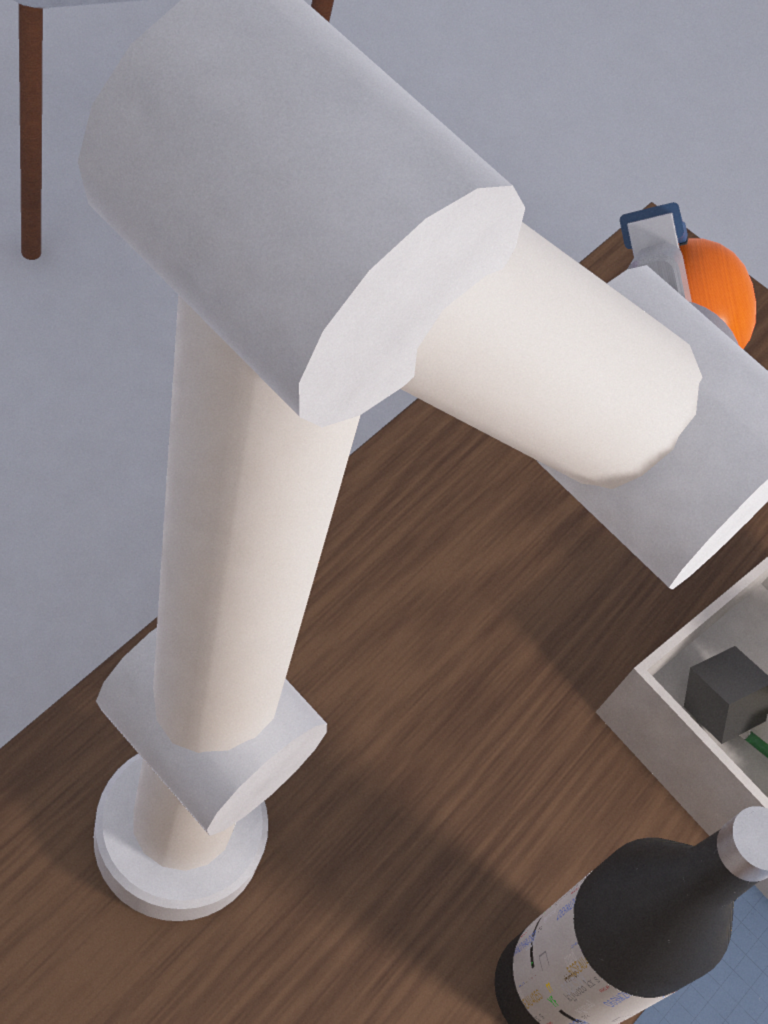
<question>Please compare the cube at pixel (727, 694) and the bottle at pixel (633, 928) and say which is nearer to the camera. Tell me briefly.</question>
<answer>The bottle.</answer>
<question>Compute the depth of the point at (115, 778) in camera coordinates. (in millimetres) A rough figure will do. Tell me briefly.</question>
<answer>828 mm.</answer>
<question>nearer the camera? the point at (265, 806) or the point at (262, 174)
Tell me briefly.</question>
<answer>The closer one is the point at (262, 174).</answer>
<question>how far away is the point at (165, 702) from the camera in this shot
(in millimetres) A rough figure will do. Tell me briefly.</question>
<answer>623 mm.</answer>
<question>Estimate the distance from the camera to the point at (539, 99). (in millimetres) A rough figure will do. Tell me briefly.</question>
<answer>The depth is 2338 mm.</answer>
